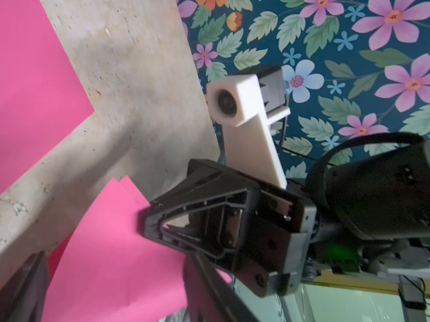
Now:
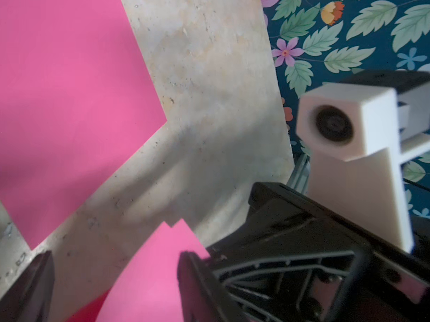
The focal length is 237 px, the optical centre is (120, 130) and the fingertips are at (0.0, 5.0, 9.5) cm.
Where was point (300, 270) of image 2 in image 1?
[215, 210]
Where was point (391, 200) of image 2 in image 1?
[268, 152]
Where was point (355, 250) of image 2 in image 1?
[248, 188]
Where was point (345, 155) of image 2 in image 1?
[236, 123]
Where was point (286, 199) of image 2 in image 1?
[208, 165]
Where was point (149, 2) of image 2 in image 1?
[69, 3]
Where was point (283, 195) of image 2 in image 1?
[206, 163]
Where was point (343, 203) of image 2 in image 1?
[242, 162]
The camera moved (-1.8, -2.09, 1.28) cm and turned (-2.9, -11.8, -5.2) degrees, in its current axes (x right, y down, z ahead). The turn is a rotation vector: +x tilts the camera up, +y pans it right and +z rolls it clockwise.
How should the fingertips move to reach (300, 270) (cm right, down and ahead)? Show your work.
Same point in image 1: (215, 210)
Lens distortion: small
With the camera's turn undone = (215, 210) rotated by (2.9, 11.8, 5.2) degrees = (267, 216)
Disparity in y = 216 - 270 = -54 px
Pixels from centre = 216 - 130 = 86 px
Depth = (focal length × move down - pixels from centre × move ahead) / disparity = (237 × (-2.09) - 86 × 1.28) / (-54) = (-495.33 - 110.08) / (-54) = -605.41 / (-54) = 11.2 cm
Right of the camera ≈ 8.6 cm
Down from the camera ≈ 6.3 cm
From the fingertips = (right, down, depth) - fingertips = (8.6, 6.3, 11.2) - (0.0, 5.0, 9.5) = (8.6, 1.3, 1.7) cm
Would the fingertips close on that exact spot? no
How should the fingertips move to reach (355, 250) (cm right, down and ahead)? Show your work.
Same point in image 1: (248, 188)
Lens distortion: small
With the camera's turn undone = (248, 188) rotated by (2.9, 11.8, 5.2) degrees = (311, 198)
Disparity in y = 198 - 250 = -52 px
Pixels from centre = 198 - 130 = 68 px
Depth = (focal length × move down - pixels from centre × move ahead) / disparity = (237 × (-2.09) - 68 × 1.28) / (-52) = (-495.33 - 87.04) / (-52) = -582.37 / (-52) = 11.2 cm
Right of the camera ≈ 11.2 cm
Down from the camera ≈ 5.4 cm
From the fingertips = (right, down, depth) - fingertips = (11.2, 5.4, 11.2) - (0.0, 5.0, 9.5) = (11.2, 0.4, 1.7) cm
Would the fingertips close on that exact spot? no
